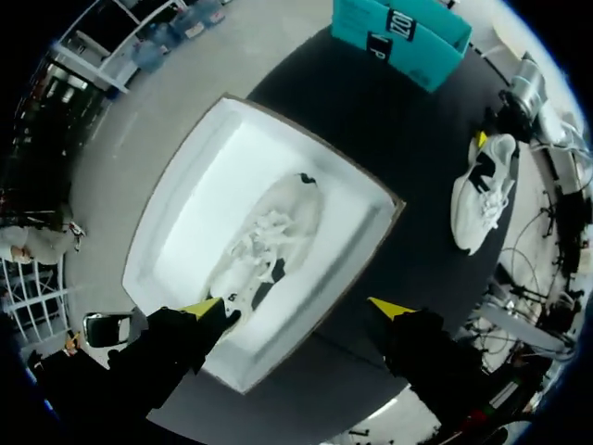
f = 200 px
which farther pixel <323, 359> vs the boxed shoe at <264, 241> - pixel <323, 359>
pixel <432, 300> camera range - 31.1cm
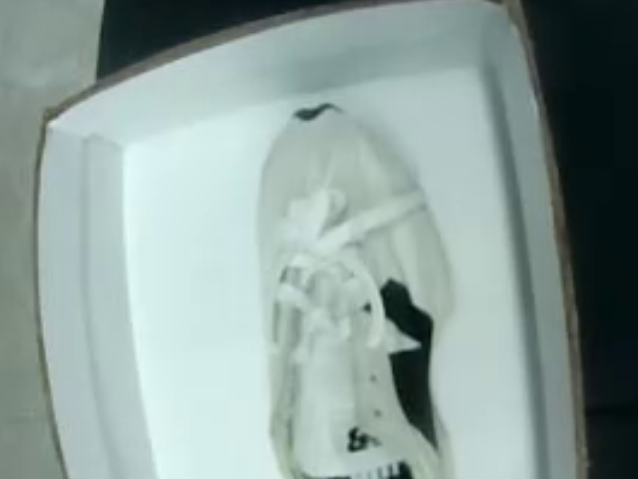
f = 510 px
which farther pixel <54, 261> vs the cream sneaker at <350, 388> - pixel <54, 261>
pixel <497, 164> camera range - 31.6cm
